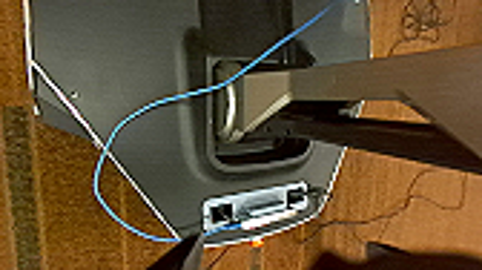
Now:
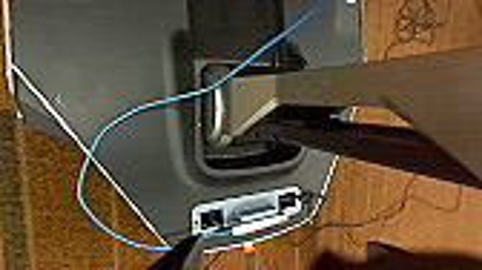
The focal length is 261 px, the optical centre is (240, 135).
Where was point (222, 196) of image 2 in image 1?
[232, 191]
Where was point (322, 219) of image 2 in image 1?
[327, 216]
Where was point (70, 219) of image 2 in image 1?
[81, 213]
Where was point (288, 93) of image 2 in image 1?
[301, 88]
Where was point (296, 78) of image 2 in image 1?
[309, 74]
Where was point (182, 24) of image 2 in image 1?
[193, 22]
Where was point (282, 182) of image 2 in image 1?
[290, 177]
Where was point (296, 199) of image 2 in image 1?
[304, 194]
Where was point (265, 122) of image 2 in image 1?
[278, 116]
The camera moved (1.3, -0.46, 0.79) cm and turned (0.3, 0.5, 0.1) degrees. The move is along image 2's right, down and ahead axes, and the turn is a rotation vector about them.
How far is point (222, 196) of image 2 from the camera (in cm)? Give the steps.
Match in image 1: (232, 191)
Lens distortion: small
Corrected for the turn = (232, 191) rotated by (-0.3, -0.5, -0.1) degrees = (230, 192)
Disparity in x = 230 − 222 = 8 px, too small to triangulate
Depth ≈ 43.4 cm
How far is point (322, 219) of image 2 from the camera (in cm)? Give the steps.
Match in image 1: (327, 216)
Lens distortion: small
Corrected for the turn = (327, 216) rotated by (-0.3, -0.5, -0.1) degrees = (325, 217)
Disparity in x = 325 − 322 = 3 px, too small to triangulate
Depth ≈ 105.9 cm
